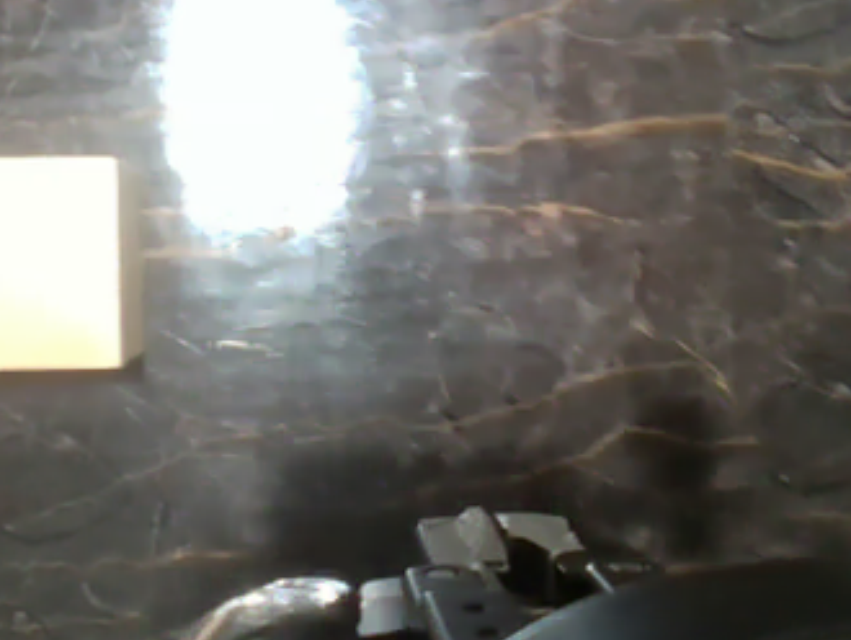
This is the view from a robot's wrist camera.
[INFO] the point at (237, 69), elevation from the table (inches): 0.0
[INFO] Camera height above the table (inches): 15.3
